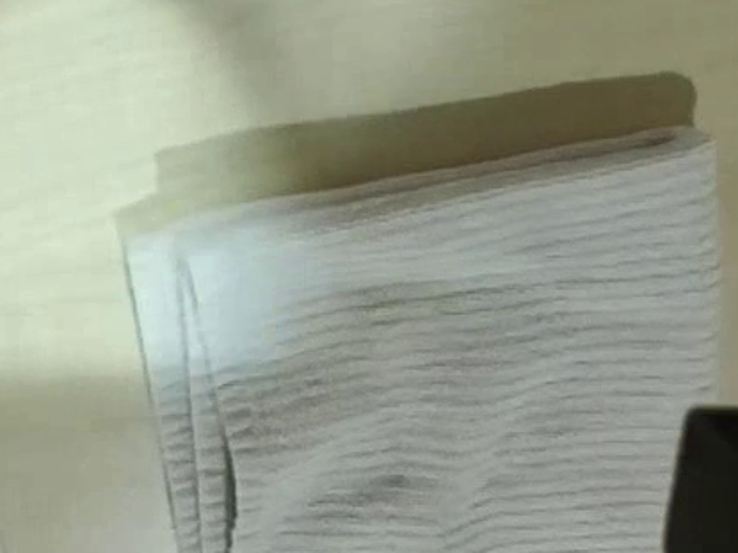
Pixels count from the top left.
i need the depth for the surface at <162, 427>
17.4 in
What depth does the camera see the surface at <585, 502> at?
19.1 in
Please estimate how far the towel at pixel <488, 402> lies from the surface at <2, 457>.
6.5 in
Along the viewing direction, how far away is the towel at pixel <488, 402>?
18.1 in
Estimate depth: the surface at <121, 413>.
17.2 in
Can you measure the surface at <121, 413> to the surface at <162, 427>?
0.6 in
